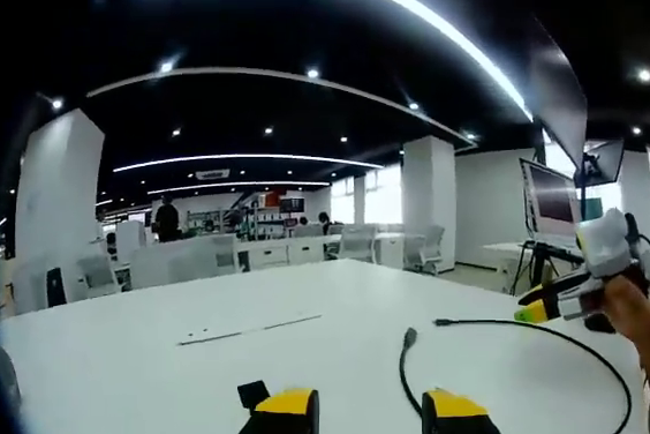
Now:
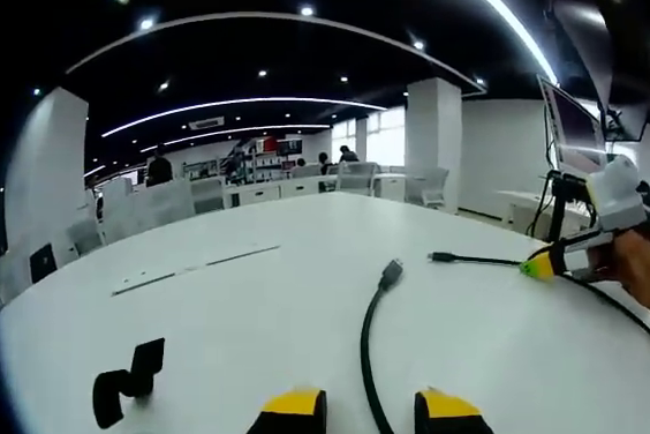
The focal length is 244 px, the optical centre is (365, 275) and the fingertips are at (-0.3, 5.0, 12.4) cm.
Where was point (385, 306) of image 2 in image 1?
[409, 358]
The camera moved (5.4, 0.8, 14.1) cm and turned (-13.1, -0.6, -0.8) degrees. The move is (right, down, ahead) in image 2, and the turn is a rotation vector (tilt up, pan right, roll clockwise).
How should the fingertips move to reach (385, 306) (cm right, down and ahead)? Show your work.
Same point in image 1: (409, 358)
Lens distortion: too large to triangulate
Depth by eye ≈ 20.5 cm
Right of the camera = (x - centre x) · depth / focal length = (385 - 365) · 20.5 / 244 = 1.7 cm
Down from the camera = (y - centre y) · depth / focal length = (306 - 275) · 20.5 / 244 = 2.6 cm
From the fingertips = (right, down, depth) - fingertips = (1.7, 2.6, 20.5) - (-0.3, 5.0, 12.4) = (2.0, -2.4, 8.1) cm
If I closed now, would that point be between the fingertips? no
